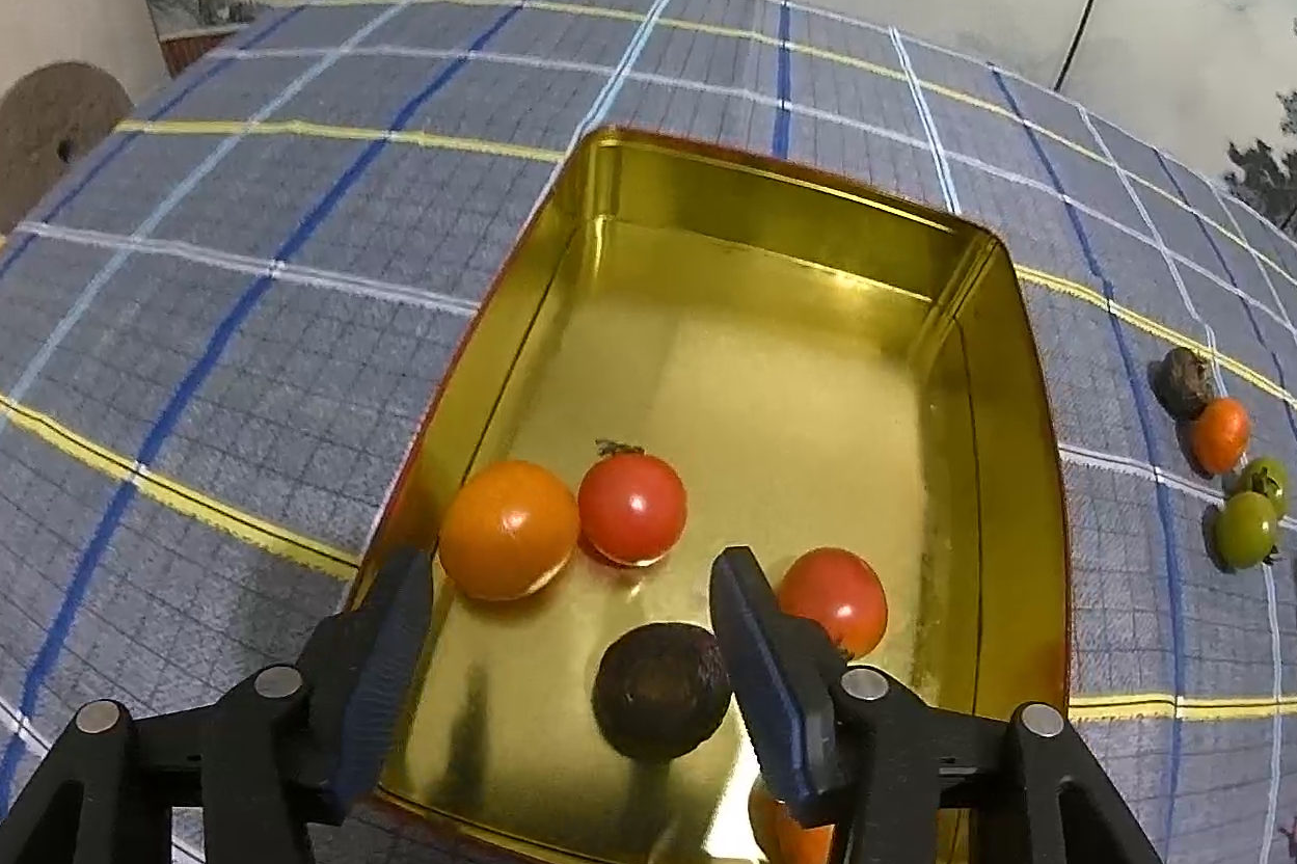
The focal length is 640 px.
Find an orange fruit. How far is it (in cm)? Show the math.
Position in the image: (510, 524)
Opposite edges: (456, 583), (559, 479)
Apparent span = sqrt((559 - 456)**2 + (583 - 479)**2) = 146 px
Physical span ~ 3.9 cm
Distance = focal length * physical span / apparent span = 640 * 3.9 / 146 = 17.1 cm
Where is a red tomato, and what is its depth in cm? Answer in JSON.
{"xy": [827, 586], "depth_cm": 15.0}
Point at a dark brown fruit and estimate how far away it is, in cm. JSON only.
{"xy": [659, 689], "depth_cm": 14.0}
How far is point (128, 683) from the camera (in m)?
0.151
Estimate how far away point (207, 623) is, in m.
0.166
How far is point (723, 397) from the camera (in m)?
0.218
